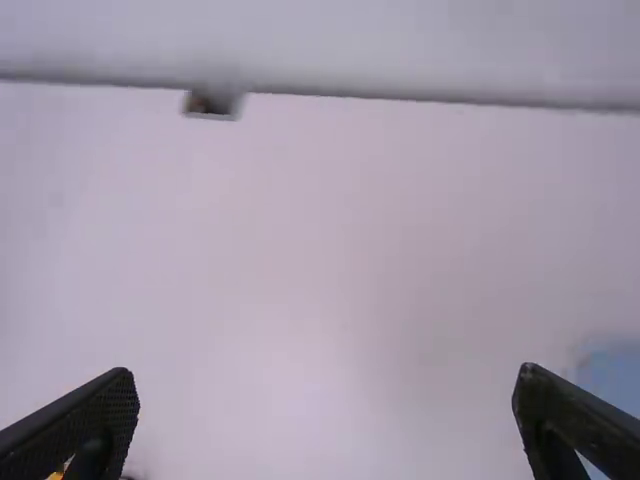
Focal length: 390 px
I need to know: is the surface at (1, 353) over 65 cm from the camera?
no
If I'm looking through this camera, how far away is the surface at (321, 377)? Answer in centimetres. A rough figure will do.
It's about 32 cm away.
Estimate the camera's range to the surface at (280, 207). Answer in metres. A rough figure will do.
Approximately 0.36 m.
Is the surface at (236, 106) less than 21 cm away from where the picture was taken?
no
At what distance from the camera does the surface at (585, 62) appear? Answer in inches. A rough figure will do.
Close to 11 in.
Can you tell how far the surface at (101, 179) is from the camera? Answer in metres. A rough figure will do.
0.41 m.
